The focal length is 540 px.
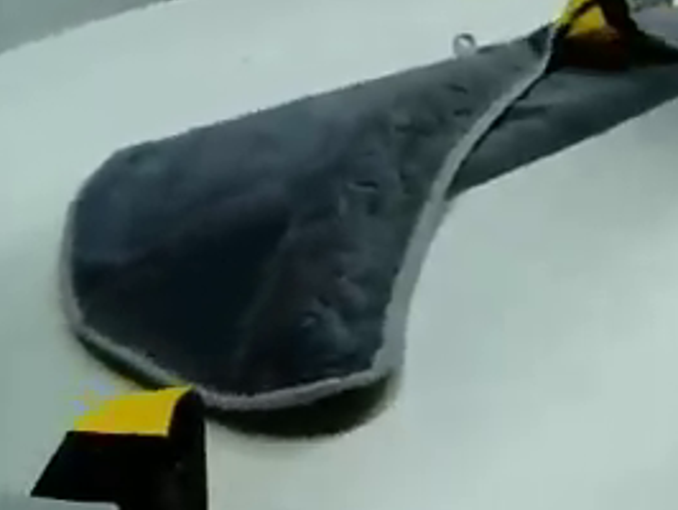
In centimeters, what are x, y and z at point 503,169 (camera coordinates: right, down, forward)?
(9.3, -4.8, 29.3)

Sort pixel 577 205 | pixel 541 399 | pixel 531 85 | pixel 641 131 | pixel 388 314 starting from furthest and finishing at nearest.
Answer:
pixel 531 85 > pixel 641 131 > pixel 577 205 > pixel 388 314 > pixel 541 399

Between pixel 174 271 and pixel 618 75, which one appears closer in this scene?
pixel 174 271

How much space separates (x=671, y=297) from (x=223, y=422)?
183 mm

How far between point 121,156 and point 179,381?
0.695 feet

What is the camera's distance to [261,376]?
0.189 metres

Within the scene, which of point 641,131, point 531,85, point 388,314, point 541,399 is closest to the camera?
point 541,399

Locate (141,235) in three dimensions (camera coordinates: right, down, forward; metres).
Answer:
(-0.107, -0.006, 0.278)

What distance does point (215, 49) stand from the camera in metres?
0.586

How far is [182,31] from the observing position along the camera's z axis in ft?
2.324

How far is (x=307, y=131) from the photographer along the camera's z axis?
0.355m

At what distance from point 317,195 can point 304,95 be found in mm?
190

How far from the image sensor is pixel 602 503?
136 mm

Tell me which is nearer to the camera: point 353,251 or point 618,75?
point 353,251

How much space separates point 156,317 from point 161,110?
27.7 centimetres

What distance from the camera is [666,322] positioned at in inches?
7.21

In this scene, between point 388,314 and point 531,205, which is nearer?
point 388,314

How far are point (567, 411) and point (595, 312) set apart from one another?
0.169 ft

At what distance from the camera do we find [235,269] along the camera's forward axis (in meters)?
0.232

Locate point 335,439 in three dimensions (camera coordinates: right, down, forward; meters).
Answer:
(-0.004, 0.062, 0.176)

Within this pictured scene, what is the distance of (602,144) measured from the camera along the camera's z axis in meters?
0.302

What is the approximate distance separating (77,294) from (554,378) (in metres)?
0.215

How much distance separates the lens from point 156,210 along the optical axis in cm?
29.6
